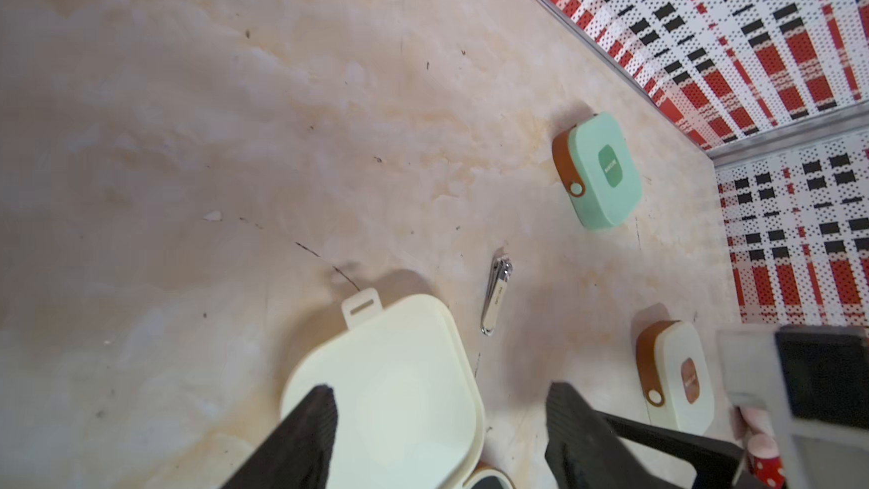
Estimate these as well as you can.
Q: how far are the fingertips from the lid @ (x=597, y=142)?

About 32.6 centimeters.

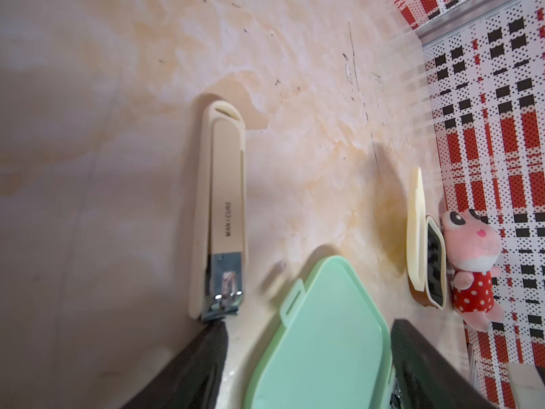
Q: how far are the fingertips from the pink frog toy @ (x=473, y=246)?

About 42.7 centimeters.

